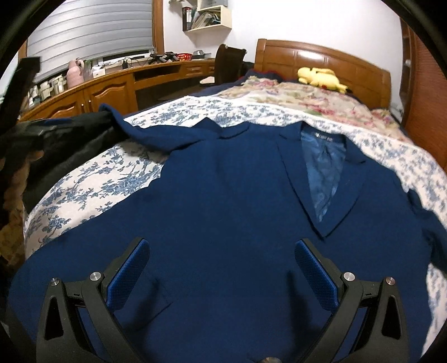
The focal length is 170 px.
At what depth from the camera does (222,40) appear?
4.920ft

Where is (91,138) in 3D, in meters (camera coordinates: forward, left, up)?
(0.288, 0.289, 0.114)

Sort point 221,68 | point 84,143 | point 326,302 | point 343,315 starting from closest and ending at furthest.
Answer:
point 343,315
point 326,302
point 84,143
point 221,68

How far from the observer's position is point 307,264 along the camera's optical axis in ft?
0.291

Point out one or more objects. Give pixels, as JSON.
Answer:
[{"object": "navy blue suit jacket", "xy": [237, 195]}, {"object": "wooden desk", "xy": [112, 89]}]

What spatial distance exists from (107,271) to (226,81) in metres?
1.559

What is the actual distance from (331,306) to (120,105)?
4.359ft

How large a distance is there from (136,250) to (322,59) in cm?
198.0

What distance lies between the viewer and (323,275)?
2.75 inches

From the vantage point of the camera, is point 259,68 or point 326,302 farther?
point 259,68

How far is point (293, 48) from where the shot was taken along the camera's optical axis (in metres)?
1.226

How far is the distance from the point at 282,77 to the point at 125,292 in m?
1.897

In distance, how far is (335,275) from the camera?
0.216 feet

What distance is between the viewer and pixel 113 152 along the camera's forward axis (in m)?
0.289

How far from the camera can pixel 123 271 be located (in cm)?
6.9

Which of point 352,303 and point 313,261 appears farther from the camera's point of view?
point 313,261

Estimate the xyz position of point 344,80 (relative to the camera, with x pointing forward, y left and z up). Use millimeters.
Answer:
(1138, -1165, 1064)

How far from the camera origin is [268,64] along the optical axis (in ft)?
4.649
